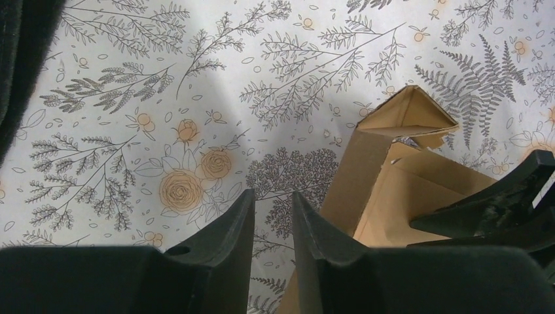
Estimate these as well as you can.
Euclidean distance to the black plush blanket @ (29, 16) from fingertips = 25 centimeters
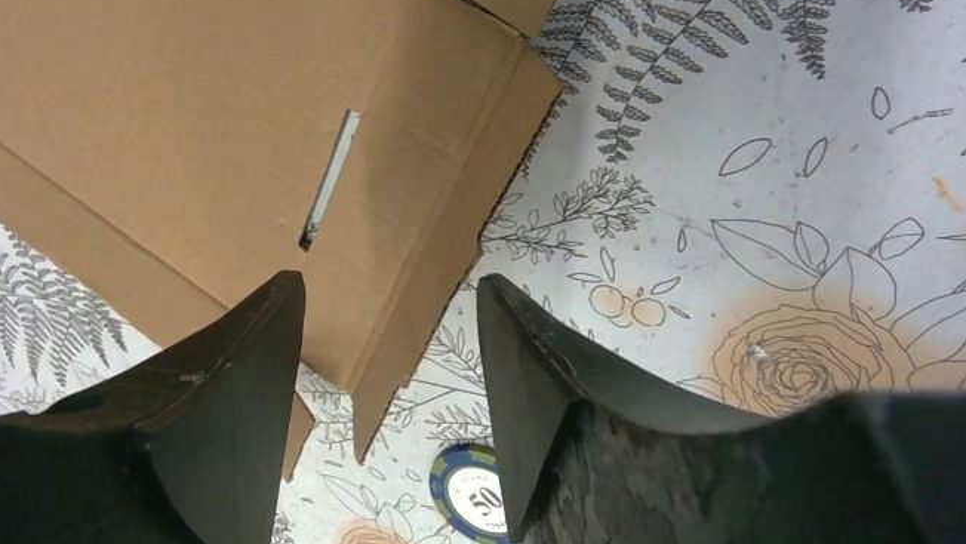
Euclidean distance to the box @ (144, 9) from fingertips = 13 centimeters
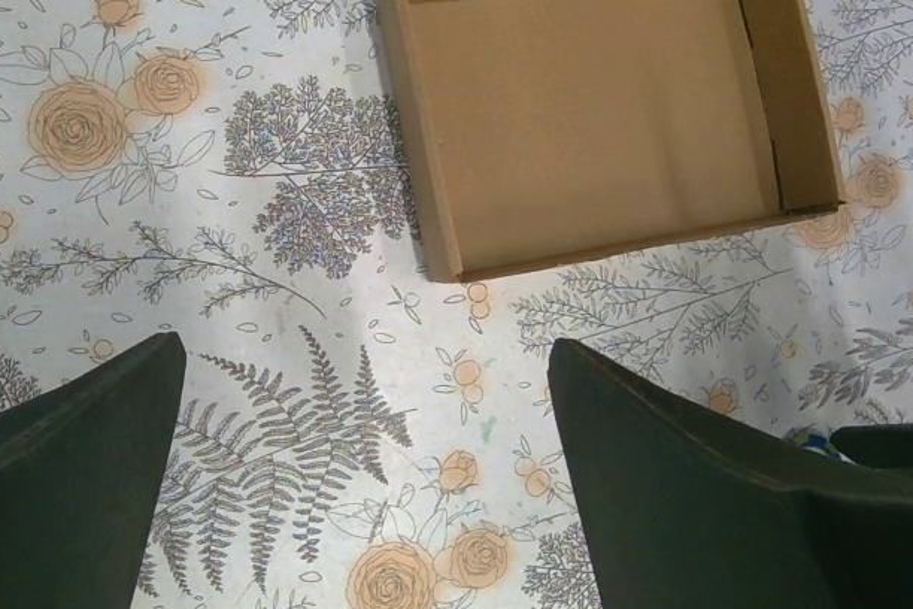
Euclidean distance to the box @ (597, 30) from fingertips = 24 centimeters
